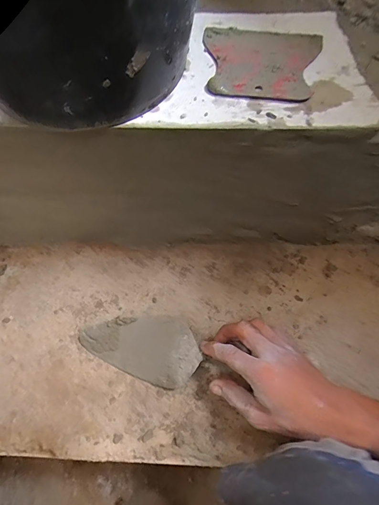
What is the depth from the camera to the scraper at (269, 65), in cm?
33.6
